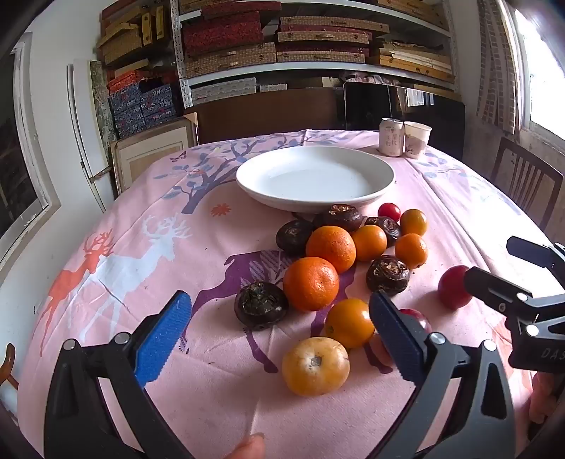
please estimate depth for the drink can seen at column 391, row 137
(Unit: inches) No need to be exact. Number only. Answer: 17
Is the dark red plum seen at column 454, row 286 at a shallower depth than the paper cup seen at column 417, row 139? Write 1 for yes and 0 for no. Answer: 1
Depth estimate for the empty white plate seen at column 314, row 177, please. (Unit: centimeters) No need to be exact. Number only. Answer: 37
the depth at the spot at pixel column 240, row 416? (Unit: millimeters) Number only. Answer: 107
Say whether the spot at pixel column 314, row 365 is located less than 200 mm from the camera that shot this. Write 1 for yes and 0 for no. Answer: 1
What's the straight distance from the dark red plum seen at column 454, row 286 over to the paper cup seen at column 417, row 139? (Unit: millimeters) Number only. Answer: 417
